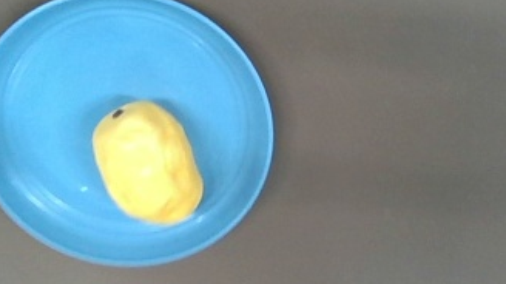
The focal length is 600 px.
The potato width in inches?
Maybe 2.4in.
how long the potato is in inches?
Looks like 3.4in.
